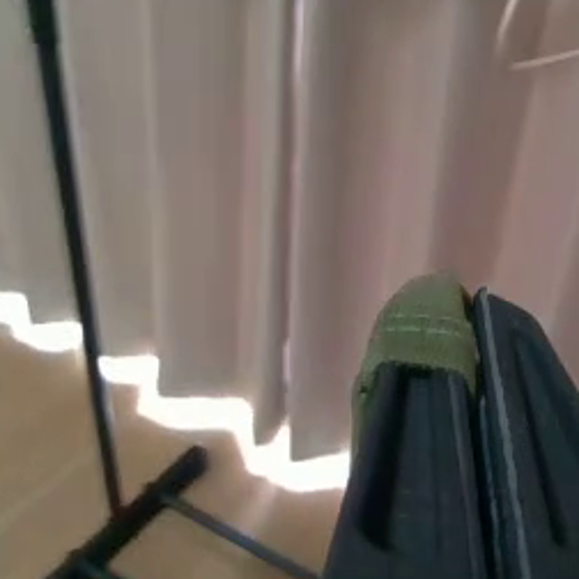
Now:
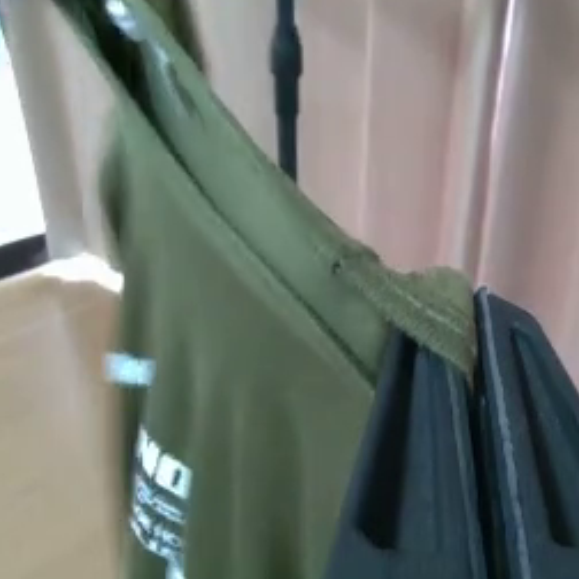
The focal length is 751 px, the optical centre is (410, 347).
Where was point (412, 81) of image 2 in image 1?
[200, 5]
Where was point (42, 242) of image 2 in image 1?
out of view
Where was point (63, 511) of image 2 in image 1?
out of view
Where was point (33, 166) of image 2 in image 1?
out of view
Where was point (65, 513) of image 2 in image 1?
out of view
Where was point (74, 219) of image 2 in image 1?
out of view
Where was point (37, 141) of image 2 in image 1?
out of view
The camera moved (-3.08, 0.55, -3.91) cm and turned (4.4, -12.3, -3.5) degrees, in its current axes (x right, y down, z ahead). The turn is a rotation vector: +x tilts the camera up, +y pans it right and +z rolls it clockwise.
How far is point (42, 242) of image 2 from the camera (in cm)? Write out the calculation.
Match in image 1: out of view, so can't triangulate
Estimated depth ≈ 174.8 cm
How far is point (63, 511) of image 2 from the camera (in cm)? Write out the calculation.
Match in image 1: out of view, so can't triangulate
Estimated depth ≈ 121.5 cm
